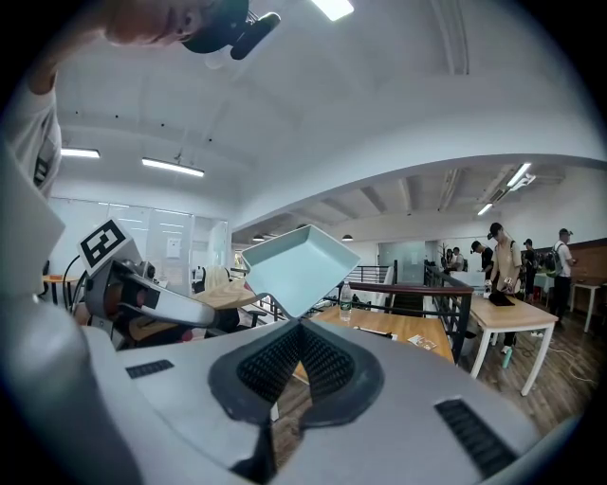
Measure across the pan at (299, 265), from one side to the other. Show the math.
Actual size ~ 15.7 cm
Edge pixels: (274, 238), (324, 295)
Size in the image = sqrt((324 - 274)**2 + (295 - 238)**2) = 76 px
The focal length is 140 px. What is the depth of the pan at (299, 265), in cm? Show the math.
Distance = focal length * actual size / size in the image = 140 * 15.7 / 76 = 28.9 cm
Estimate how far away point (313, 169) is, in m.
1.959
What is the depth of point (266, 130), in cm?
226.8
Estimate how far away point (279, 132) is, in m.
2.333
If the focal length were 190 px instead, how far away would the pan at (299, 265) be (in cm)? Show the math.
Distance = focal length * actual size / size in the image = 190 * 15.7 / 76 = 39.2 cm
